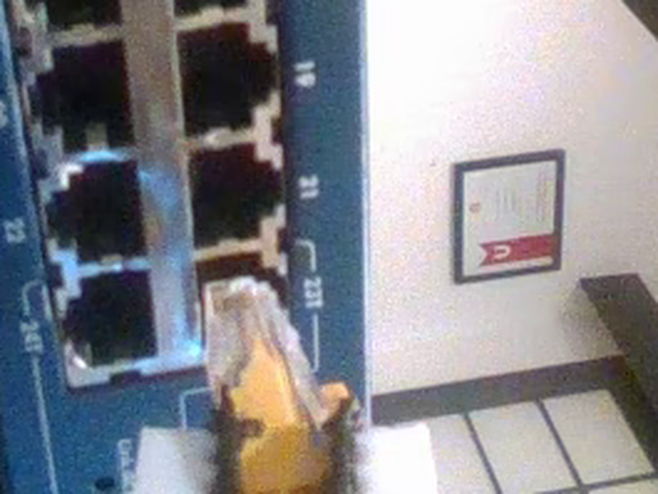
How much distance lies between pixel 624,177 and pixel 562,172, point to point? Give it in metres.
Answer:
0.14
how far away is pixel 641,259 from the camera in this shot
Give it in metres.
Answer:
3.24
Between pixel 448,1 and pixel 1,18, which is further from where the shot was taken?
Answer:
pixel 448,1
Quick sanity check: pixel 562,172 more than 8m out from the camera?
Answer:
no
